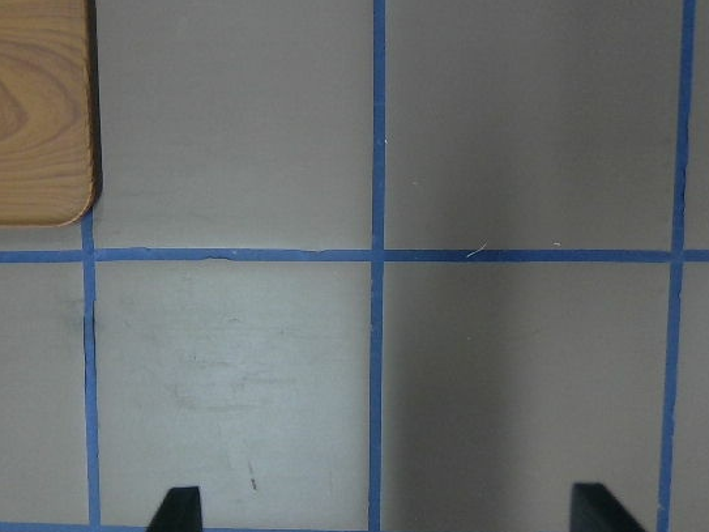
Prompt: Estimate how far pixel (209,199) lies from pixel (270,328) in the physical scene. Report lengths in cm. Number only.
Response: 11.9

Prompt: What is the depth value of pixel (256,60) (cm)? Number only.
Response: 49.4

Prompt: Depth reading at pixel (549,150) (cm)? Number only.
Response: 49.6

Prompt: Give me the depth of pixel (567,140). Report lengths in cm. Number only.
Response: 49.5

